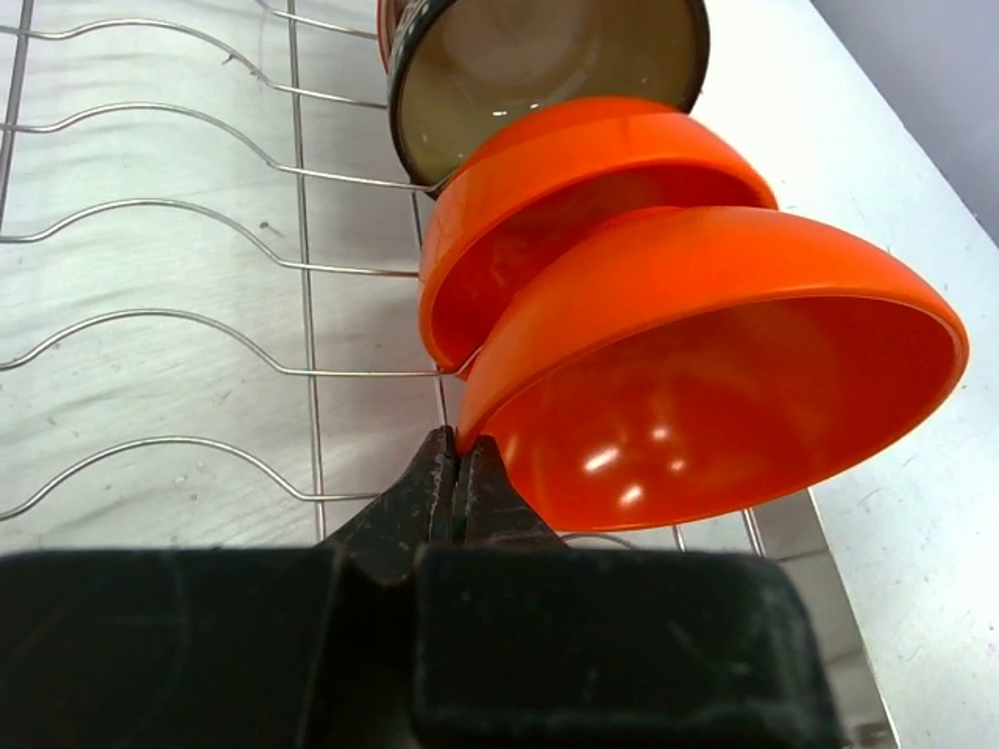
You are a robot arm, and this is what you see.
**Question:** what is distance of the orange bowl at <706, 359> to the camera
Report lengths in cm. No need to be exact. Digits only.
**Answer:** 18

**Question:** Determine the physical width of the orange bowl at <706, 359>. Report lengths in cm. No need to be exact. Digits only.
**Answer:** 9

